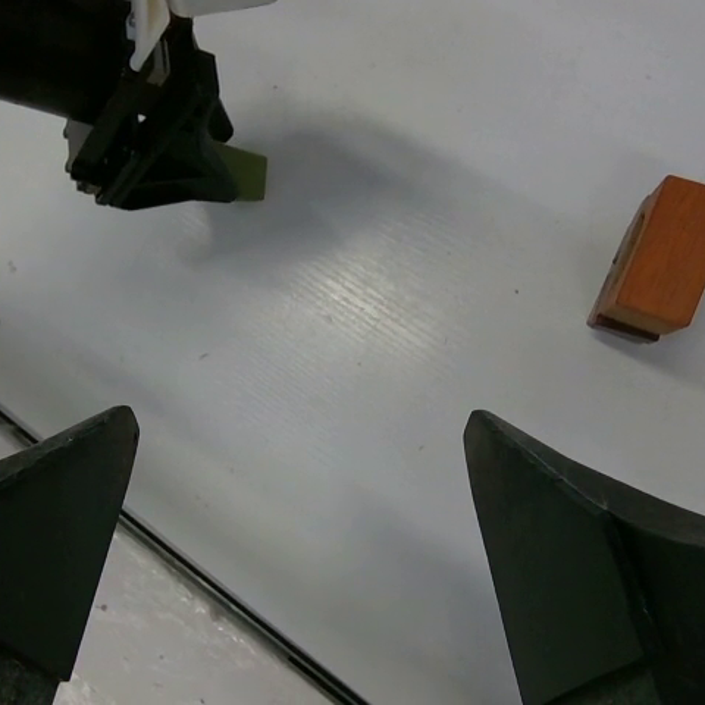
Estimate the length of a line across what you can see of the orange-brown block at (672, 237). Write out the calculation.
Real span ≈ 7.3 cm
Edges: (634, 335), (695, 182)
Span in the image = √((695 - 634)² + (335 - 182)²) = 165 px
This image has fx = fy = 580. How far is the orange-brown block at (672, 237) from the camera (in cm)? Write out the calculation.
Depth = focal length × real span / span in the image = 580 × 7.3 / 165 = 25.7 cm
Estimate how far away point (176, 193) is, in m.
0.320
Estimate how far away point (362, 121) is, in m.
0.354
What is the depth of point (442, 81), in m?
0.344
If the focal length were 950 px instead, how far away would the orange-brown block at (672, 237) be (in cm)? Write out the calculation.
Depth = focal length × real span / span in the image = 950 × 7.3 / 165 = 42.0 cm
